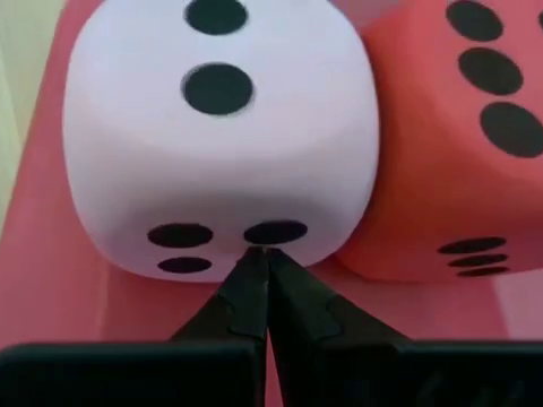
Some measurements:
Now find how far the red die at x=490, y=113 is from the pink die at x=212, y=124. Answer in a sentence.
The direct distance between the pink die at x=212, y=124 and the red die at x=490, y=113 works out to 67 millimeters.

Checking: how far is the surface at x=465, y=124 from my camera right now? Answer in a sentence.
The surface at x=465, y=124 appears at a camera distance of 91 millimeters.

Which is nearer to the camera, would you say: the pink die at x=212, y=124 or the surface at x=60, y=85? Answer in a sentence.
Of the pink die at x=212, y=124 and the surface at x=60, y=85, the one in front from the camera's view is the pink die at x=212, y=124.

From the camera, how far is the red die at x=490, y=113? Answer in a sentence.
The distance from the camera to the red die at x=490, y=113 is 94 millimeters.

Who's farther from the camera here, the surface at x=341, y=262 or the surface at x=420, y=103? Answer in a sentence.
In terms of distance to the camera, between the surface at x=341, y=262 and the surface at x=420, y=103 the larger belongs to the surface at x=341, y=262.

The surface at x=471, y=76 vs the surface at x=335, y=311, which is nearer the lens? Answer in a sentence.
Of the surface at x=471, y=76 and the surface at x=335, y=311, nearest the camera position is the surface at x=335, y=311.

Please report the distance between the lens and the surface at x=17, y=121. Answer in a sentence.
From where the picture was taken, the surface at x=17, y=121 is about 161 millimeters away.

